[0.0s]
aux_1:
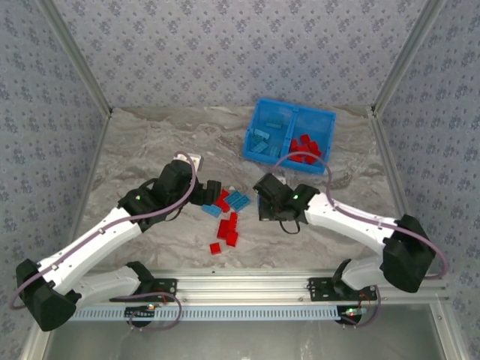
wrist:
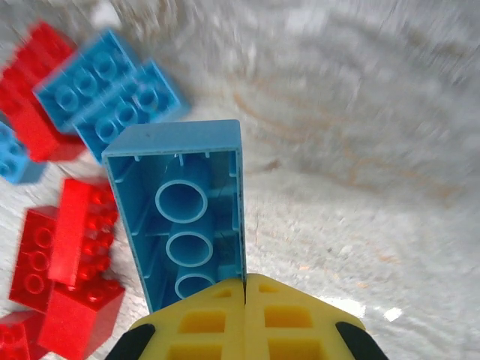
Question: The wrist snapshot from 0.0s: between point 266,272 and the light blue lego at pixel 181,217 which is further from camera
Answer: Of point 266,272 and the light blue lego at pixel 181,217, the more remote from the camera is point 266,272.

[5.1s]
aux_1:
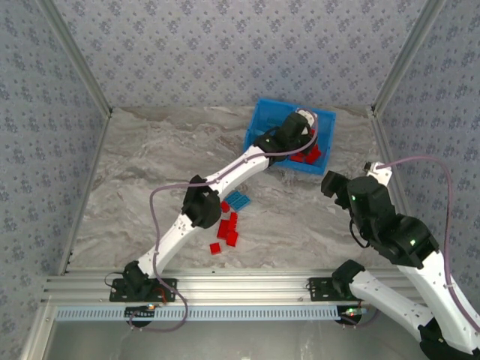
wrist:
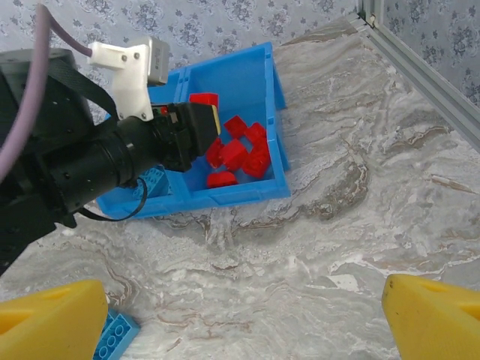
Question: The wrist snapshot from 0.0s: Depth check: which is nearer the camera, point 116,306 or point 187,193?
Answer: From the camera's viewpoint, the closer of point 116,306 and point 187,193 is point 187,193.

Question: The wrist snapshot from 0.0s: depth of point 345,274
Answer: Relative to the camera, point 345,274 sits at a depth of 17.7 cm.

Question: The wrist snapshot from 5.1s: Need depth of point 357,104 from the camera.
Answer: The z-distance from the camera to point 357,104 is 48.7 cm.

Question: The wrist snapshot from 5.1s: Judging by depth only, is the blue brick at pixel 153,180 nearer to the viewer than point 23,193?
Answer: No

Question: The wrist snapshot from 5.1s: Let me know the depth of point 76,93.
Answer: From where the picture was taken, point 76,93 is about 21.3 cm away.

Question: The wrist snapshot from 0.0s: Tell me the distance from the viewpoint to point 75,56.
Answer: Along the camera's viewing axis, point 75,56 is 17.4 cm out.

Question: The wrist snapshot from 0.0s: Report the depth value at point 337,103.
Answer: From the lens, point 337,103 is about 17.3 cm away.

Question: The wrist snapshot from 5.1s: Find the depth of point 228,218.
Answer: Judging by eye, point 228,218 is 45.8 cm from the camera.

